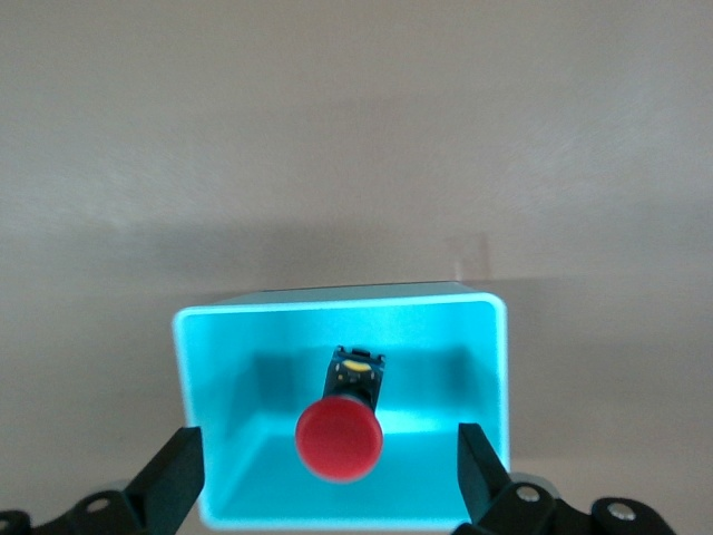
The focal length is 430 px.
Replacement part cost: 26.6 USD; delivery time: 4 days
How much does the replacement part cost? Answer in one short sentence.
The replacement part costs 26.6 USD.

Does the red button at (340,433) lie farther from the camera than point (2,200)?
Nope

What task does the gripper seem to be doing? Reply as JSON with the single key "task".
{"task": "picking up or placing a container"}

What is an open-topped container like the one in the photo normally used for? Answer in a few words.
Holding or storing things

For this image, determine the depth of the cyan box at (489,368). Roughly is fine.
197mm

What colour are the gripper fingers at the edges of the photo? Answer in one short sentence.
The gripper fingers are black.

Give me the depth of point (128,20). Roughly is fine.
240mm

